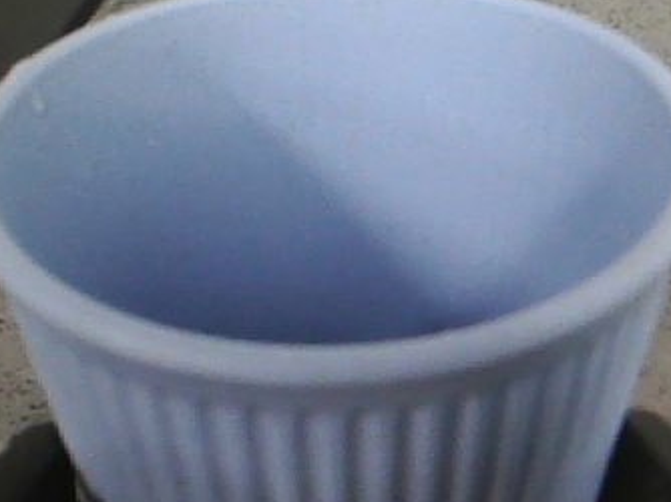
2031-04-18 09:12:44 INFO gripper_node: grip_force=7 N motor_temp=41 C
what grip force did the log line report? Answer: The log line reports a grip force of 7 N.
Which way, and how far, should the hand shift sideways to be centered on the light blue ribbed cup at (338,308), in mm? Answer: Close to 1 millimeter left.
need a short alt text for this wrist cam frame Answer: Close-up wrist camera view looking into an empty light blue ribbed cup on a speckled surface.
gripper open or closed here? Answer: It looks open, with the dark fingertips spread apart at the lower left and lower right corners.
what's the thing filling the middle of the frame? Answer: It's a pale blue cup or similar container with vertical ribs on the outside.
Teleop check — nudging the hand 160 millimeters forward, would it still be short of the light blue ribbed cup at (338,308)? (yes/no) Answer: no
